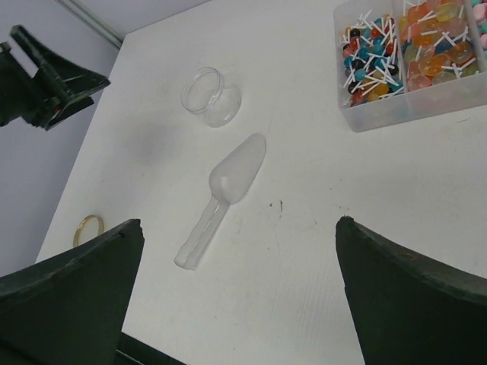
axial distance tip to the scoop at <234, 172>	248 mm
